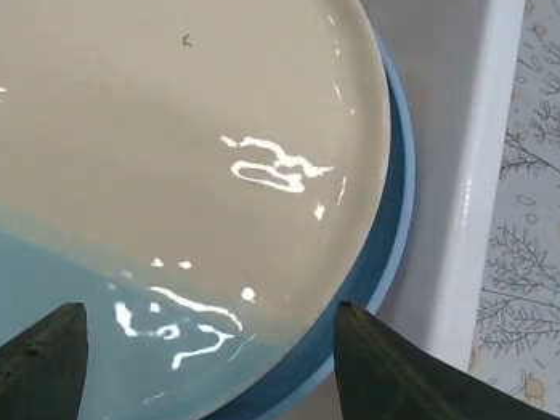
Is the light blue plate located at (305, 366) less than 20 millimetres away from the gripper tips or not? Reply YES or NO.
NO.
